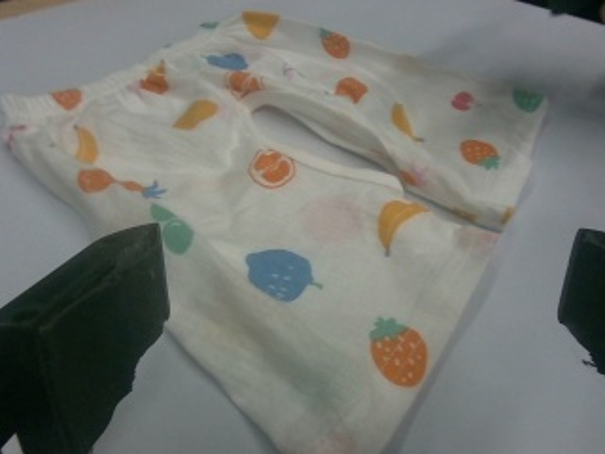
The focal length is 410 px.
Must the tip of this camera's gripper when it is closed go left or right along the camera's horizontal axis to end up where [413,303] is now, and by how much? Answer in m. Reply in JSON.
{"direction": "right", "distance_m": 0.034}

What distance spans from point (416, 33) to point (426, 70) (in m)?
0.087

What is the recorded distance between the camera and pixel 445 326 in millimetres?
174

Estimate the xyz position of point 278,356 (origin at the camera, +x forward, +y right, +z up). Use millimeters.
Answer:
(162, -9, -51)

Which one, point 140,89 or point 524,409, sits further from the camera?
point 140,89

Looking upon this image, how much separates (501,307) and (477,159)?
0.362 feet

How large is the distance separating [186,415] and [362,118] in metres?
0.198

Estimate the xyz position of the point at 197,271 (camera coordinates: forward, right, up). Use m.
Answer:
(0.179, -0.045, -0.019)

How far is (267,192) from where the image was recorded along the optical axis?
222 millimetres

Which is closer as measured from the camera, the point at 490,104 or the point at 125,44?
the point at 490,104

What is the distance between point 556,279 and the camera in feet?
0.641

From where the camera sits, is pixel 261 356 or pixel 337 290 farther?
pixel 337 290

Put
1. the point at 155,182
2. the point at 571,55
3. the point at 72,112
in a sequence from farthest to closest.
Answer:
the point at 571,55 → the point at 72,112 → the point at 155,182

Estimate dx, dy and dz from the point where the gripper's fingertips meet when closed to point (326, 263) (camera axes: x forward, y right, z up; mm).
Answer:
(81, -5, -10)

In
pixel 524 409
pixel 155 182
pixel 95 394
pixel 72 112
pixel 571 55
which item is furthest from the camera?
pixel 571 55

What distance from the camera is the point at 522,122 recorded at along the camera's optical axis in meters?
0.290

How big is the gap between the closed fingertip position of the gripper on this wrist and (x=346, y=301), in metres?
0.073

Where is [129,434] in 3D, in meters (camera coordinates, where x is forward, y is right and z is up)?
(0.143, -0.059, -0.071)

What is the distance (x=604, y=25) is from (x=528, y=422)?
1.569ft

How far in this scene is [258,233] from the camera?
204mm

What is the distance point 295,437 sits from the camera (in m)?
0.143

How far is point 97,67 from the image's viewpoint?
315 mm

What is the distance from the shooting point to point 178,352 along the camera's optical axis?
6.43 inches

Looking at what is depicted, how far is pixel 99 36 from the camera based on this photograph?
0.349 m

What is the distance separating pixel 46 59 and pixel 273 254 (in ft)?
0.850

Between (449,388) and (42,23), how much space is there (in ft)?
1.375

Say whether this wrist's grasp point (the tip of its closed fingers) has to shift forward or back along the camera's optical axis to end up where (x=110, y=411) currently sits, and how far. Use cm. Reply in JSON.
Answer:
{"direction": "back", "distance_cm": 4.4}
